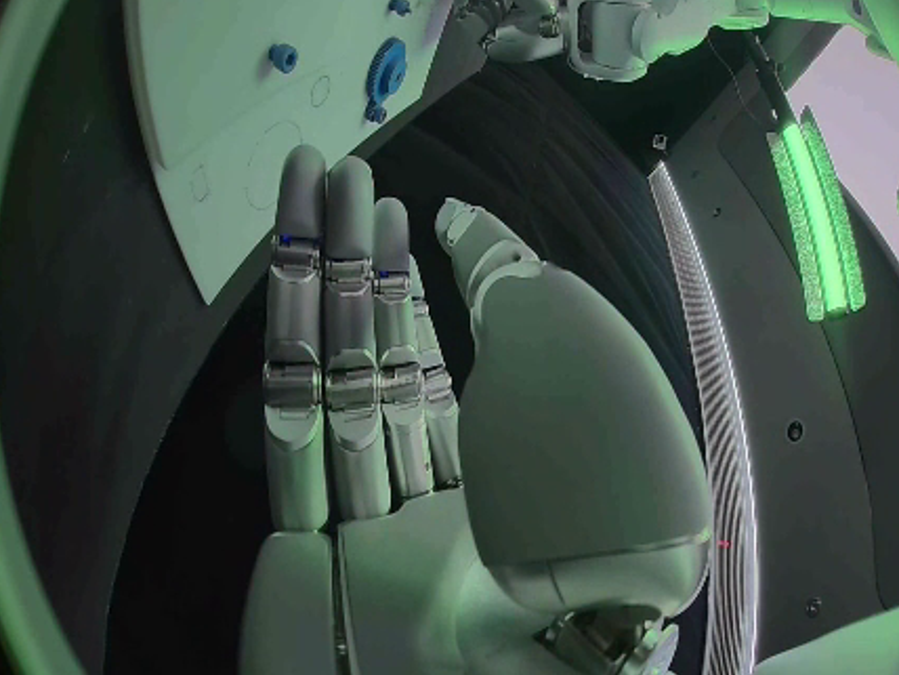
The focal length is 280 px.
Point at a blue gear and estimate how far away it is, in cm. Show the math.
Location: (385, 74)
Endpoints: (371, 121), (398, 39)
Size in pixels = sqrt((398 - 371)^2 + (121 - 39)^2) = 86 px
Physical size ≈ 7.7 cm
Distance = focal length * physical size / size in pixels = 280 * 7.7 / 86 = 25.1 cm
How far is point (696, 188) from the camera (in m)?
2.225
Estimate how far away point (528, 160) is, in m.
1.202
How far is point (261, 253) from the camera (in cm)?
22.5
